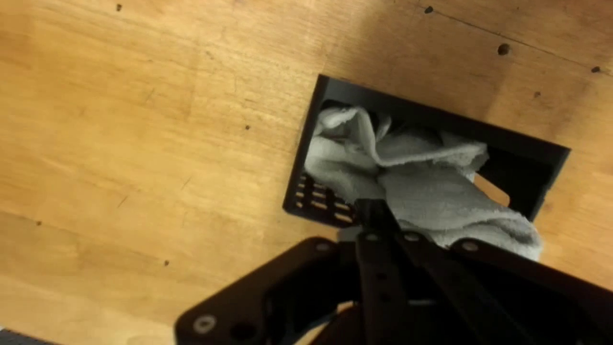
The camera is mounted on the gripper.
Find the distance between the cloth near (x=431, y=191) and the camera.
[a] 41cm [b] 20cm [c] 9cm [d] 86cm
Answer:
b
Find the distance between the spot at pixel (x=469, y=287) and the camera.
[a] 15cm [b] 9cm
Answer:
b
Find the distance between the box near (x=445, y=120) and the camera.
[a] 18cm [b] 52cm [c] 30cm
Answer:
a
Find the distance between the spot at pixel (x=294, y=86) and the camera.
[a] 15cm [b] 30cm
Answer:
b
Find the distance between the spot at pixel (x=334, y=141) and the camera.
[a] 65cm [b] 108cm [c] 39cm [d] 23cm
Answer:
d
